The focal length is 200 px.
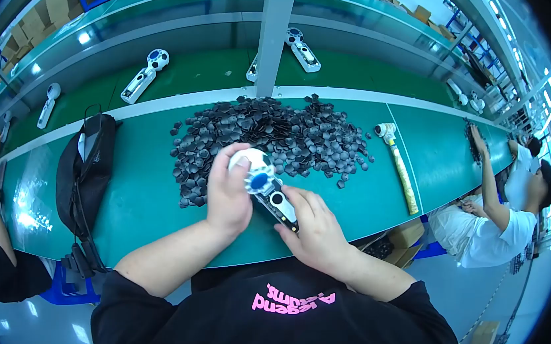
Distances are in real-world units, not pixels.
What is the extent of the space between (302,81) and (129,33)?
90.5cm

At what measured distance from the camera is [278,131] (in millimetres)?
417

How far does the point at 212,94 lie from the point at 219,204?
0.30 meters

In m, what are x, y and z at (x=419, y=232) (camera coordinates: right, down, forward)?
(0.896, 0.363, 0.978)

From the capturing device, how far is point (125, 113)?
14.84 inches

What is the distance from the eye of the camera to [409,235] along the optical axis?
973 mm

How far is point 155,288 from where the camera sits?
0.754 ft

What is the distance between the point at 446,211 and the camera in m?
0.82

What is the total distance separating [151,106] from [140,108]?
33 mm

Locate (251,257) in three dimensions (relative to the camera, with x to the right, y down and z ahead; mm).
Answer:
(-39, 146, 324)

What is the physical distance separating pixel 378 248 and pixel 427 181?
79.2cm

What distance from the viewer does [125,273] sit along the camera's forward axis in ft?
0.72

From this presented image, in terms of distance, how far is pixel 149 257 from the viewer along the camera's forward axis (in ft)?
0.79

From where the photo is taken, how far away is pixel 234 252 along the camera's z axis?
0.33 m

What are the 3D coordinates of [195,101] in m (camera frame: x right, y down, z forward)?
(-0.182, -0.163, 0.421)

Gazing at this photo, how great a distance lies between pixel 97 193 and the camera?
11.91 inches

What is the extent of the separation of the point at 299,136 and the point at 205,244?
0.950 feet

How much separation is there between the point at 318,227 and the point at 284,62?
1.585 ft
